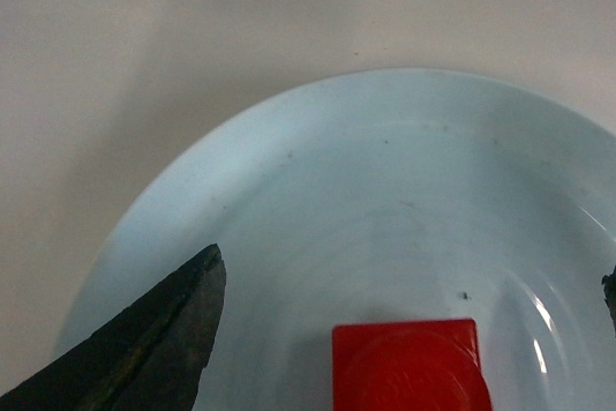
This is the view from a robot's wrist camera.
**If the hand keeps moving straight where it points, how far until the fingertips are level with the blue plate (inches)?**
1.9 in.

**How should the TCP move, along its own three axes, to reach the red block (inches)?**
0.1 in left, 0.1 in down, 1.0 in back.

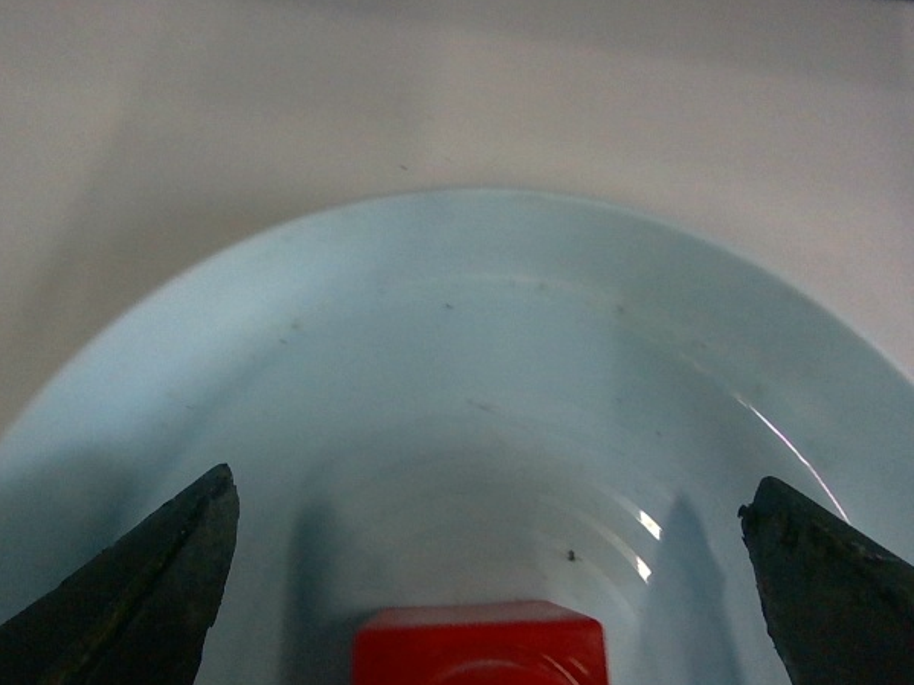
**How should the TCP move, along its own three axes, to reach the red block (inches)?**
0.1 in left, 0.3 in down, 1.0 in back.

